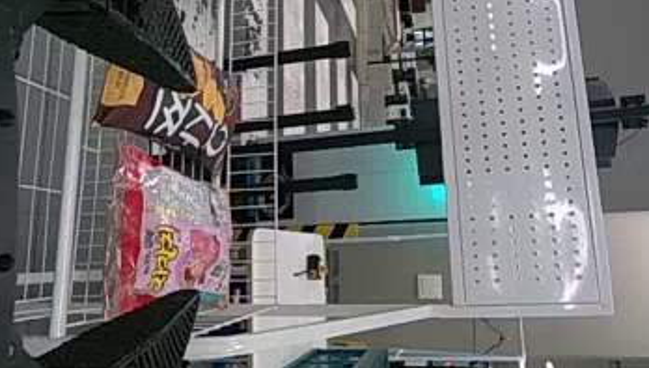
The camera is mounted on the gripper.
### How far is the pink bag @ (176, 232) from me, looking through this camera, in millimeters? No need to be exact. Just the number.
438

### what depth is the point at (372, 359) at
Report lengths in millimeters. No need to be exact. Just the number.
1154

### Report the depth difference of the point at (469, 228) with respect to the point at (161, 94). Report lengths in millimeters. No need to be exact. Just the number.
89

